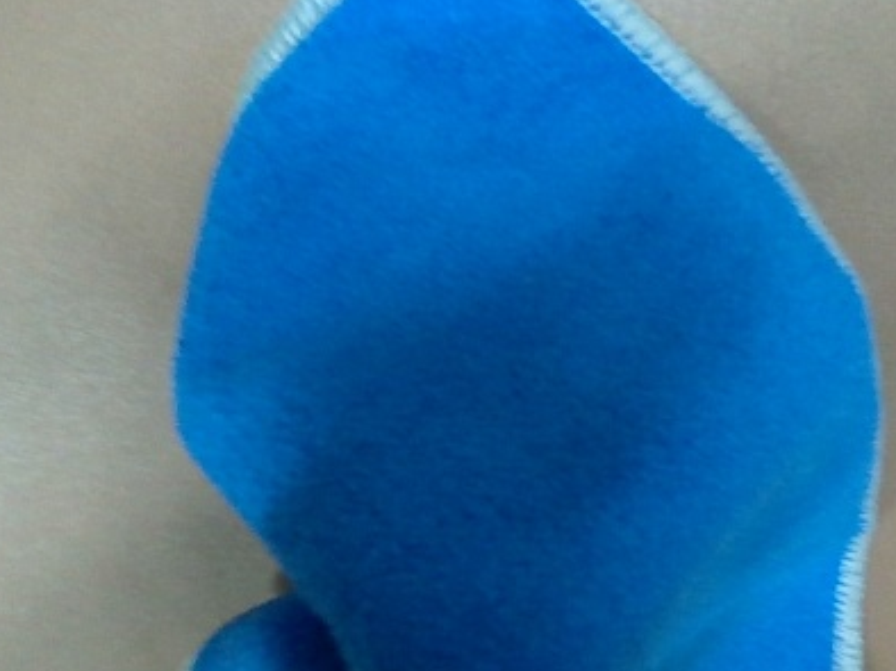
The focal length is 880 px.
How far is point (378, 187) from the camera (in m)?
0.160
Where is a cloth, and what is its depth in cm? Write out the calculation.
Position in the image: (524, 378)
Edges: (176, 383), (876, 383)
Span in the image = 876 − 176 = 700 px
Physical span ≈ 13.6 cm
Distance = focal length × physical span ÷ span in the image = 880 × 13.6 ÷ 700 = 17.1 cm
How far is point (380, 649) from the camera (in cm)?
13.7
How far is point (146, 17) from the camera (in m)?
0.157
